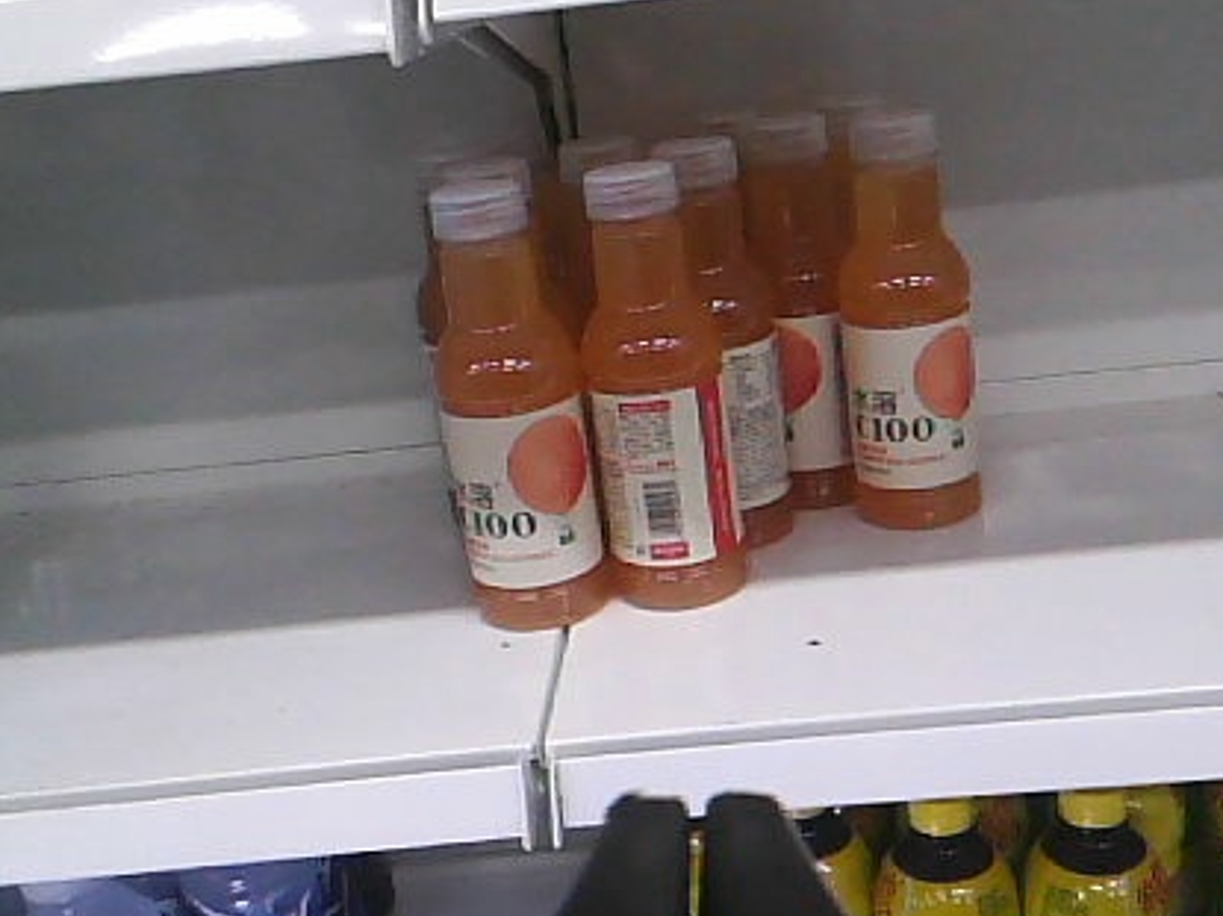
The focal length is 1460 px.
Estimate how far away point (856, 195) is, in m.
0.684
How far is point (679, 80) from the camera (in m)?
0.813
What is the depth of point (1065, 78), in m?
0.798
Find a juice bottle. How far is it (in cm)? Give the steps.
Location: (906, 272)
Endpoints: (894, 114), (919, 529)
Apparent span = sqrt((919 - 894)^2 + (529 - 114)^2) = 416 px
Real span ≈ 19.8 cm
Distance from the camera = focal length * real span / apparent span = 1460 * 19.8 / 416 = 69.5 cm
